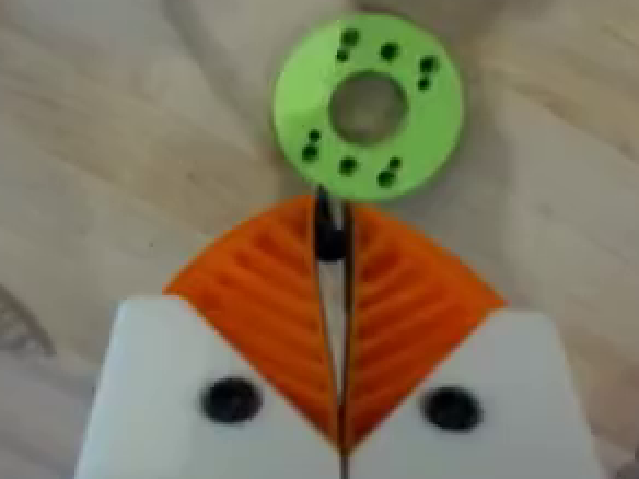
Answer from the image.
How far does the point at 14,5 lie from the point of view of this shot? Report lengths in inches.
Answer:
14.5
How far is the point at 268,123 from the point at 14,5? Report lengths in inches.
Answer:
5.1
Depth reading at the point at 60,235? Report lengths in inches.
Answer:
15.8
The point at 36,226 to the point at 425,173, how far? Report lengths in inches.
Answer:
7.6
What is the distance between the point at 202,7 and the point at 60,235, measured point to point? Report lengths in inches.
Answer:
5.3
The point at 362,31 closer than 11 inches to the lens?
Answer:
No
Tell me the distance between the camera and the point at 202,7. Report lengths in inches.
Answer:
14.6
Checking: how far is the point at 425,173 from my camera right now? Report lengths in inches.
Answer:
14.8
